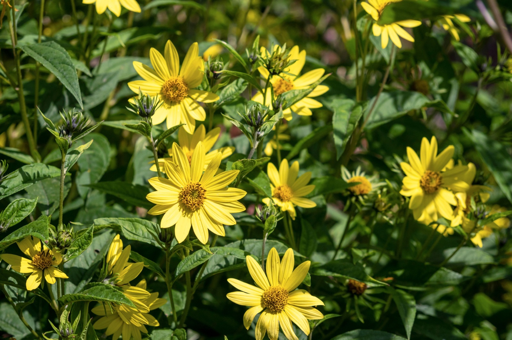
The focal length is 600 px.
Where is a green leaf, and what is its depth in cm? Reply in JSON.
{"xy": [97, 295], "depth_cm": 42.7}
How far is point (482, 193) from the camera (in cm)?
60.8
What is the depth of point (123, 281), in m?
0.457
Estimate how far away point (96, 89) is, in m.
0.626
